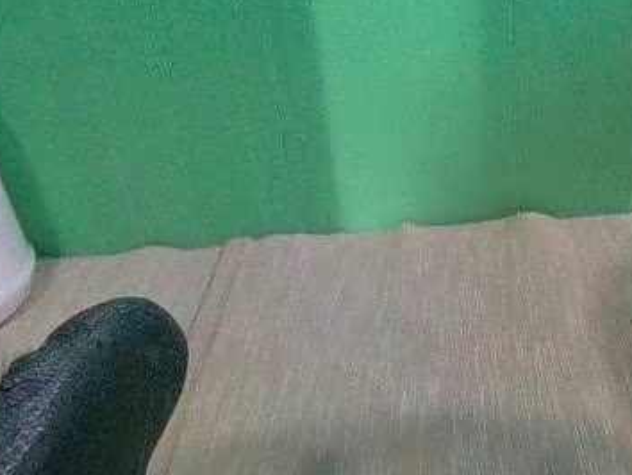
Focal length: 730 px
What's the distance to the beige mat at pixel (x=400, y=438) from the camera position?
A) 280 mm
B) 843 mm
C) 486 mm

A

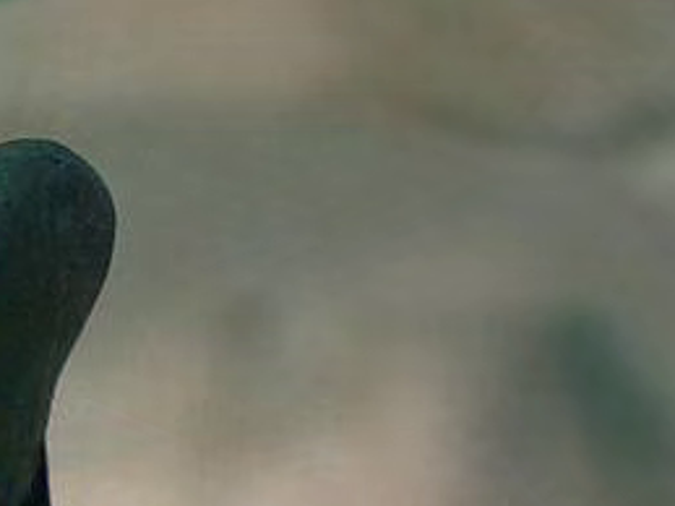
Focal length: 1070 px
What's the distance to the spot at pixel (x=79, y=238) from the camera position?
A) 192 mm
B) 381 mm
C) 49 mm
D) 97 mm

D

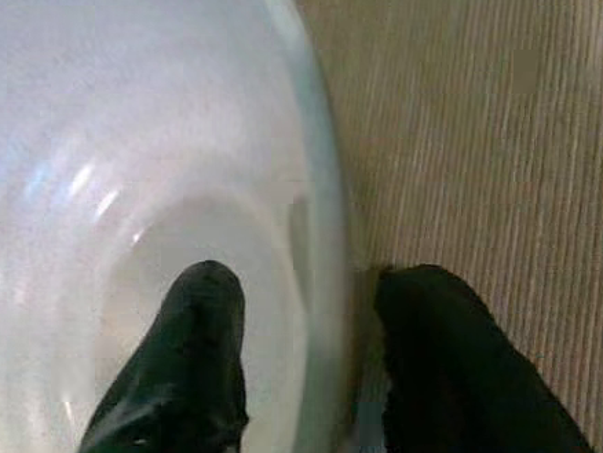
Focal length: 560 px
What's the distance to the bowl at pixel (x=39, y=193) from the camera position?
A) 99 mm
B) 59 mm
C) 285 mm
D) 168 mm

D

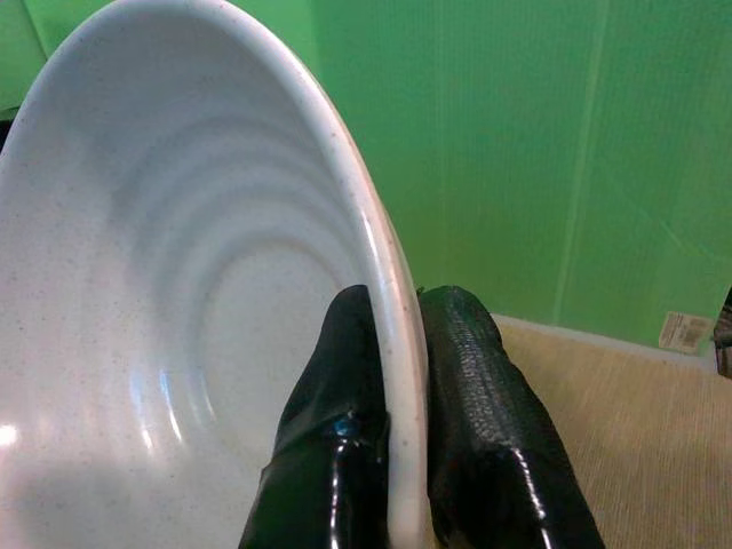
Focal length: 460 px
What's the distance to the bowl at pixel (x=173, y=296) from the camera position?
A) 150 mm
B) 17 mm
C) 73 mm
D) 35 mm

A

